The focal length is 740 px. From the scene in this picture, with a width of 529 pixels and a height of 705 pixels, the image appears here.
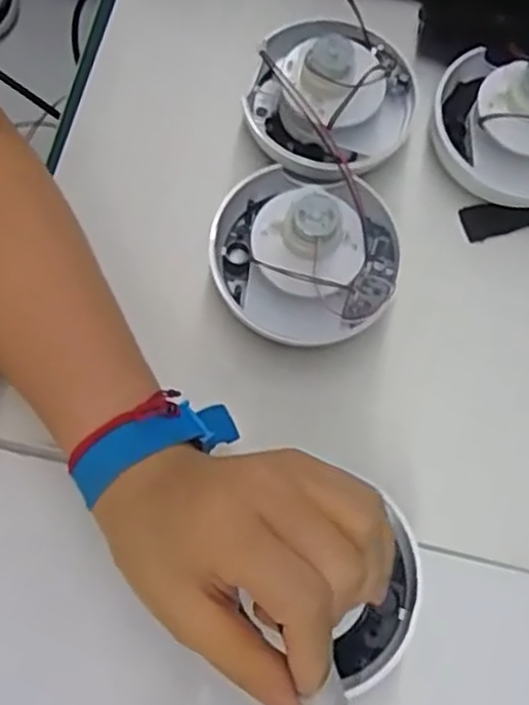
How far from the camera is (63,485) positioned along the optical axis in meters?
0.417

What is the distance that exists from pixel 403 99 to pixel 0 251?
0.869 ft

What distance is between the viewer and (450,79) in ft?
1.525

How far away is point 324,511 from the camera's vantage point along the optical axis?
273 millimetres

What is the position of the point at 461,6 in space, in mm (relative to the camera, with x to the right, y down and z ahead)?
(139, -243, 505)

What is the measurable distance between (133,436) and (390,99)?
10.70 inches

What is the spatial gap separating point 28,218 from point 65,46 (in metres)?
0.657

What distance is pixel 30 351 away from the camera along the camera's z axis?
346mm

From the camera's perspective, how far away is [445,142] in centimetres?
44.4

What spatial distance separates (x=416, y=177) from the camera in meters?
0.510

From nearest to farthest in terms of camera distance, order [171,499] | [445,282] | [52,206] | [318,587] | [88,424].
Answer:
[318,587] → [171,499] → [88,424] → [52,206] → [445,282]

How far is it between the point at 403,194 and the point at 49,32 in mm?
633

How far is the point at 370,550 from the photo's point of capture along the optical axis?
0.862 feet

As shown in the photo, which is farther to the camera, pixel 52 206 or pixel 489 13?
pixel 489 13

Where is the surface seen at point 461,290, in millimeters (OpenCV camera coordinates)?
(128, -41, 488)

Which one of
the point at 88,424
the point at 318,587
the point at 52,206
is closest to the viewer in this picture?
the point at 318,587

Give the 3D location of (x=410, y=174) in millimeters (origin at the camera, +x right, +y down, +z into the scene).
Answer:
(102, -125, 513)

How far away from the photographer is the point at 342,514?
273 millimetres

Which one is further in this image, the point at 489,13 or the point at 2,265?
the point at 489,13

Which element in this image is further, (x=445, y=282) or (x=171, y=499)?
(x=445, y=282)

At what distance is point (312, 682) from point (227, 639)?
0.038 metres

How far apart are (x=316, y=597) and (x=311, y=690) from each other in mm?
28

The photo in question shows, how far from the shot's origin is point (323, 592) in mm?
252
